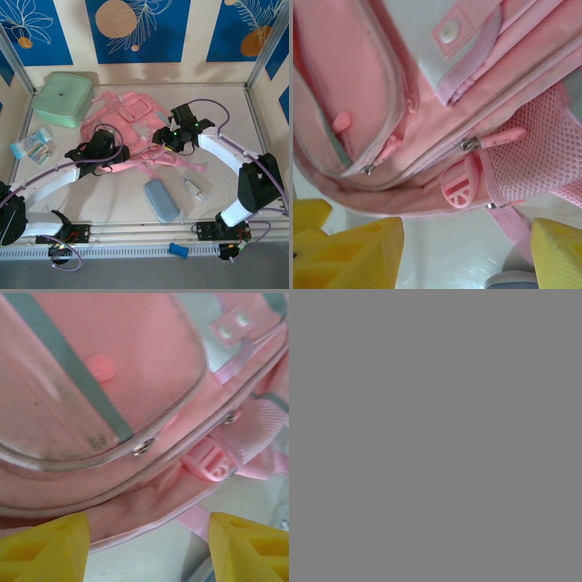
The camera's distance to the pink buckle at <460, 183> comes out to 175 millimetres.
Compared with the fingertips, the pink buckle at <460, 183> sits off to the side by 5 millimetres left.
